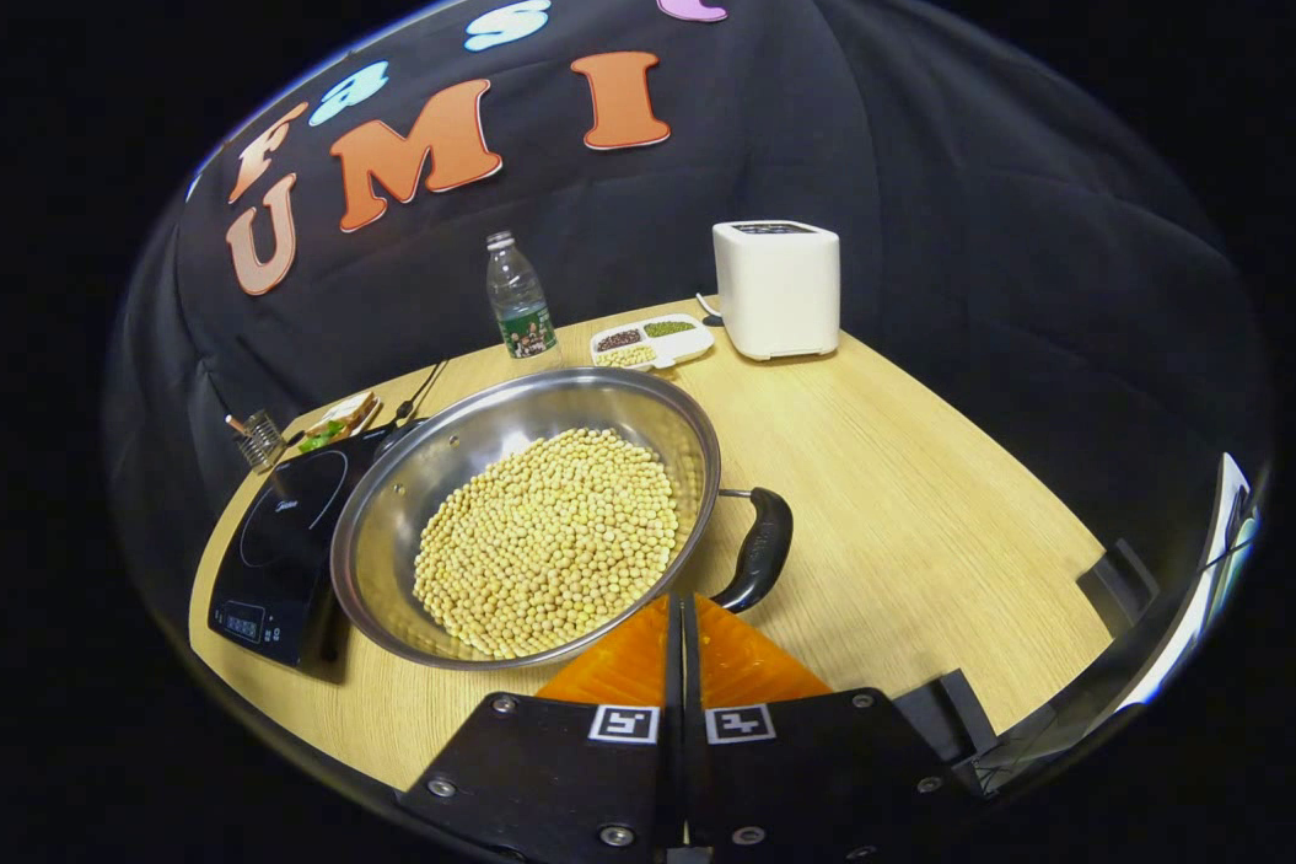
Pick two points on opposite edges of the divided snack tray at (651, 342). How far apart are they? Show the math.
True size: about 16.6 cm
Edges: (591, 356), (710, 332)
Apparent size = sqrt((710 - 591)^2 + (356 - 332)^2) = 121 px
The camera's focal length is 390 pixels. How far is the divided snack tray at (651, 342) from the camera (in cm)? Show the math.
Distance from the camera = focal length * true size / apparent size = 390 * 16.6 / 121 = 53.5 cm
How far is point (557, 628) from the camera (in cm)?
19.9
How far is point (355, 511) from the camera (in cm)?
22.3
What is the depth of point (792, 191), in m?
0.66
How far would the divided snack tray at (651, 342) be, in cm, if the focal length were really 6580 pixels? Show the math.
Distance from the camera = focal length * true size / apparent size = 6580 * 16.6 / 121 = 902.7 cm
